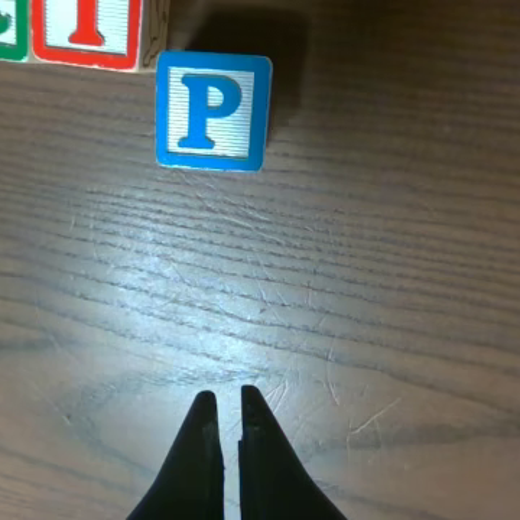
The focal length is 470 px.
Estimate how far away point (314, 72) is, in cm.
14.5
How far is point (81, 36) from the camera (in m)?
0.122
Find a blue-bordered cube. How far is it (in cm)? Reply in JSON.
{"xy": [211, 85], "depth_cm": 12.1}
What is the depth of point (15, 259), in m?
0.183
